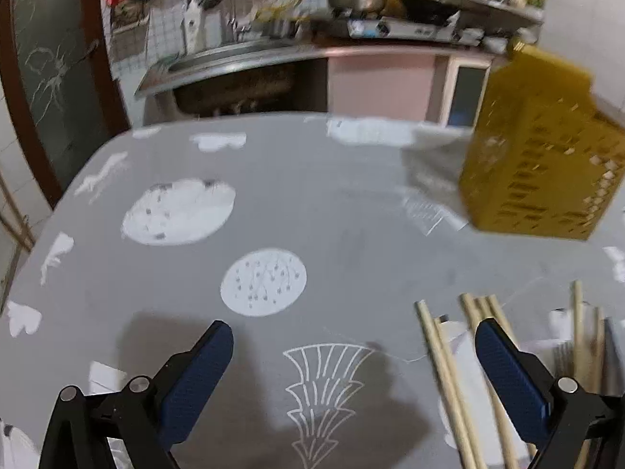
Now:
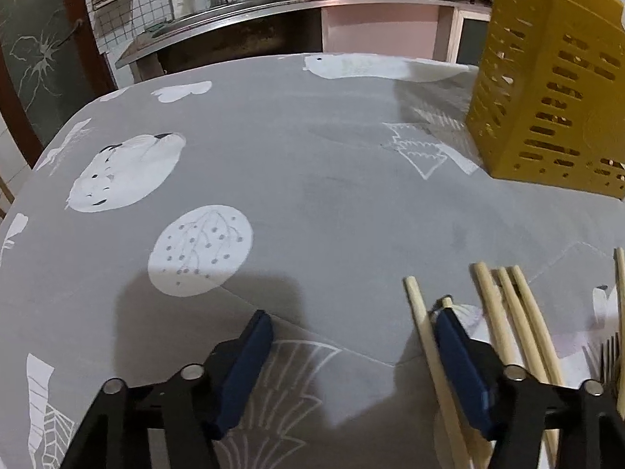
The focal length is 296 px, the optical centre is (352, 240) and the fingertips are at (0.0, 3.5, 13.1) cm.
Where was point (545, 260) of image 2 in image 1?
[513, 291]
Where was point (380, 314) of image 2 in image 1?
[399, 327]
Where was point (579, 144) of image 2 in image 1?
[545, 203]
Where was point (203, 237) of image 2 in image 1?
[267, 273]
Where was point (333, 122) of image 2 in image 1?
[354, 185]
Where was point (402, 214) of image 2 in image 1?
[411, 260]
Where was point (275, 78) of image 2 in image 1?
[302, 140]
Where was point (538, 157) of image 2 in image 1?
[512, 215]
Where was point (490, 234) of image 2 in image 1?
[474, 273]
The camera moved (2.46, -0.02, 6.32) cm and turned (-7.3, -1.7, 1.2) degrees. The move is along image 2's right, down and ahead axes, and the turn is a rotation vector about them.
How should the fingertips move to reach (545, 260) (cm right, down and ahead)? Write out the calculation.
Same point in image 1: (513, 291)
Lens distortion: too large to triangulate
Estimated depth ≈ 14.0 cm
Right of the camera ≈ 10.8 cm
Down from the camera ≈ 1.1 cm
Offset = (right, down, depth) − fingertips = (10.8, 1.1, 14.0) − (0.0, 3.5, 13.1) = (10.8, -2.4, 0.9) cm
Would the fingertips close on that exact spot? no
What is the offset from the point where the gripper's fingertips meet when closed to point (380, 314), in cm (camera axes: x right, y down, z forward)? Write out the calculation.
Same point in image 1: (399, 327)
Lens distortion: too large to triangulate
Estimated depth ≈ 12.3 cm
Right of the camera = (x − centre x) × depth / focal length = (380 − 352) × 12.3 / 296 = 1.2 cm
Down from the camera = (y − centre y) × depth / focal length = (314 − 240) × 12.3 / 296 = 3.1 cm
Offset = (right, down, depth) − fingertips = (1.2, 3.1, 12.3) − (0.0, 3.5, 13.1) = (1.2, -0.4, -0.8) cm
Would the fingertips close on that exact spot? yes
